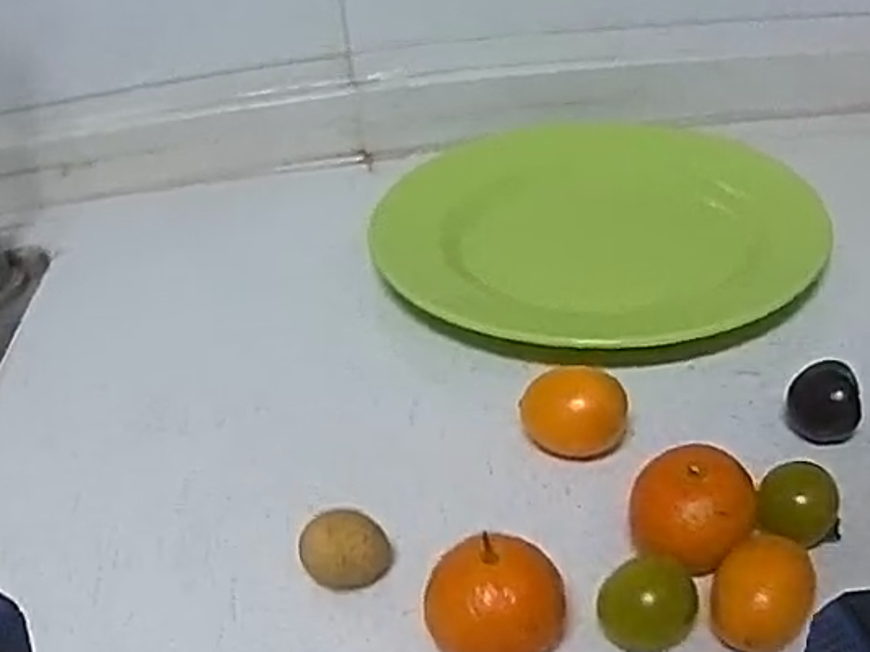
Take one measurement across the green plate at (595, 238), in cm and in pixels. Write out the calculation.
Physical size: about 21.6 cm
Opposite edges: (369, 236), (831, 236)
Size in pixels = 831 - 369 = 462 px
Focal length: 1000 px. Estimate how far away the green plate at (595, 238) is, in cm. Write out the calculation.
Distance from the camera = focal length * physical size / size in pixels = 1000 * 21.6 / 462 = 46.8 cm
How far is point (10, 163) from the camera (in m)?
0.581
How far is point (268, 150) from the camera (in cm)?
59.0
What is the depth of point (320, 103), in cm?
57.7
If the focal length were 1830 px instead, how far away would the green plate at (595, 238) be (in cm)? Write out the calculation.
Distance from the camera = focal length * physical size / size in pixels = 1830 * 21.6 / 462 = 85.6 cm
